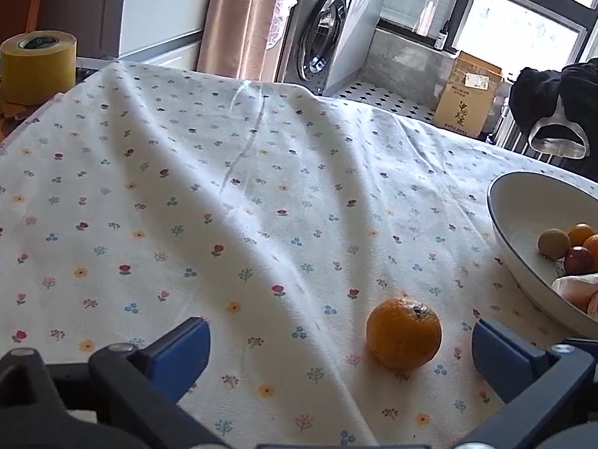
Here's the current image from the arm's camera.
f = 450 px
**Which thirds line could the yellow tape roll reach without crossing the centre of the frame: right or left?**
left

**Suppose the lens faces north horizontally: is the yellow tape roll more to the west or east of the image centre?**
west

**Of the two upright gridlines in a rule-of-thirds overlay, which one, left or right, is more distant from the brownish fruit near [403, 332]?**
left

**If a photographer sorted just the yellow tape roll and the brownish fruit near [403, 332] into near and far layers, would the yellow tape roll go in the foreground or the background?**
the background

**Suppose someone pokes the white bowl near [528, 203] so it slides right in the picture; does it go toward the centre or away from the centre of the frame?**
away from the centre

